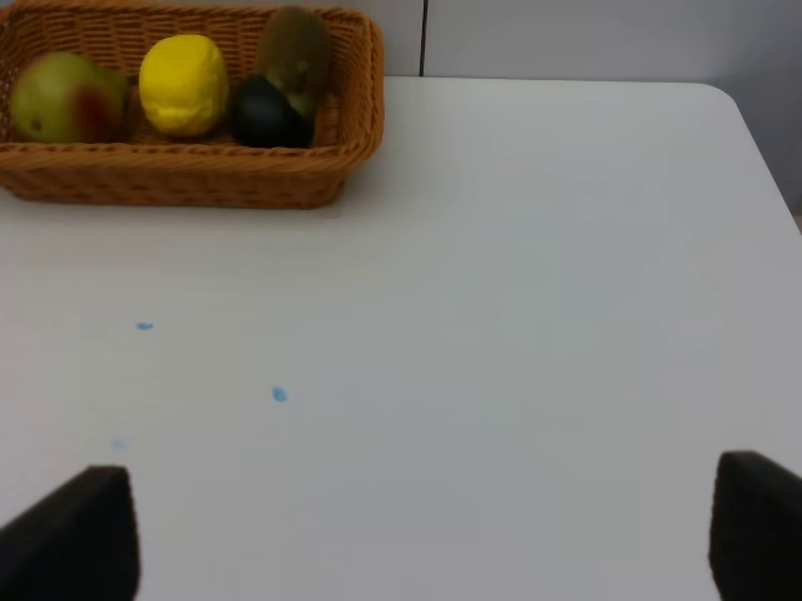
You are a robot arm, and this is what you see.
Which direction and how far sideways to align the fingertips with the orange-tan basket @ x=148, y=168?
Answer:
Left 164 mm.
